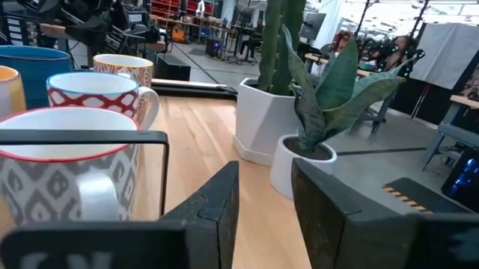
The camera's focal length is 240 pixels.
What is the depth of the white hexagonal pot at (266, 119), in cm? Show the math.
Actual size ~ 13.4 cm
Edges: (262, 164), (270, 93)
Size in the image = sqrt((270 - 262)**2 + (164 - 93)**2) = 71 px
Distance = focal length * actual size / size in the image = 240 * 13.4 / 71 = 45.3 cm
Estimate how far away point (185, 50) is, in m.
5.000
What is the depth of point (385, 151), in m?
2.852
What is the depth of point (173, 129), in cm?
52.1
